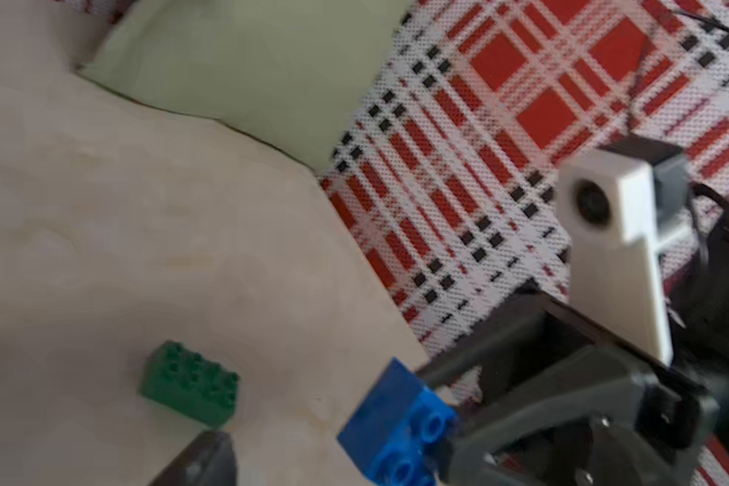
Compared with the jaws, is the green brick at (188, 384) on the left or the right?

left

Gripper aimed at the blue square brick at (391, 437), within 3 cm?

no

In gripper-forward terms, how far away is the green brick at (188, 384) from the tips?

17.9 cm

how far in front of the tool tip is the blue square brick at (391, 437), along the approach

4.2 cm

